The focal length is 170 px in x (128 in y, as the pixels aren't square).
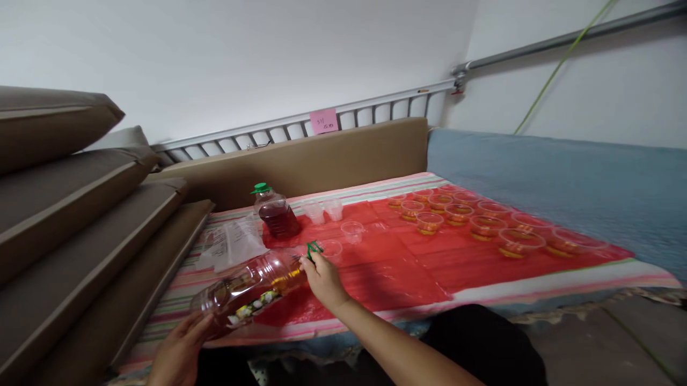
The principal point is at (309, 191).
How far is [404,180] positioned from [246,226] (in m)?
0.829

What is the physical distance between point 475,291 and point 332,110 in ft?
3.334

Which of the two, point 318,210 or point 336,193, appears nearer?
point 318,210

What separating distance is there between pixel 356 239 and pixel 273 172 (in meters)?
0.603

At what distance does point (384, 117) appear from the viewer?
3.118ft

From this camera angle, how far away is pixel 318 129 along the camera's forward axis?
0.935 metres

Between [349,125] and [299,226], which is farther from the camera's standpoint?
[349,125]

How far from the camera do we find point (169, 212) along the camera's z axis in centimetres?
65.6

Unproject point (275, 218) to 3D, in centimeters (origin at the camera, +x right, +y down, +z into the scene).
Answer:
(-12.3, 13.1, 61.3)

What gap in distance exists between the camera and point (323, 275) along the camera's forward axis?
0.950 feet

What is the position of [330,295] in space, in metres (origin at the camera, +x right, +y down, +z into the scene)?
(0.036, 0.224, 0.273)

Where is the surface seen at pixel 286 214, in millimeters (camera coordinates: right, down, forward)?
(-80, 109, 609)

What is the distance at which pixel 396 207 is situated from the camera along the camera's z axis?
679 millimetres

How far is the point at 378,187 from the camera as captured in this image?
33.88 inches

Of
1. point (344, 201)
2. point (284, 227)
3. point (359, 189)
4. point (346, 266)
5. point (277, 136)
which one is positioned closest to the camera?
point (346, 266)

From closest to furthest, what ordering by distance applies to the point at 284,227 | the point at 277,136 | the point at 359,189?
the point at 284,227 → the point at 359,189 → the point at 277,136

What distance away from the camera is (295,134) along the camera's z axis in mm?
971

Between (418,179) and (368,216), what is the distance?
45.2 cm

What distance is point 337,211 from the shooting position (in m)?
0.651

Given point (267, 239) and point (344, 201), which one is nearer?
point (267, 239)

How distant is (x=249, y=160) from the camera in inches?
32.83

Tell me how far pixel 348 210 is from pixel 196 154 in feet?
3.199

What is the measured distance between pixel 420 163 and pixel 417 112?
38.0 cm
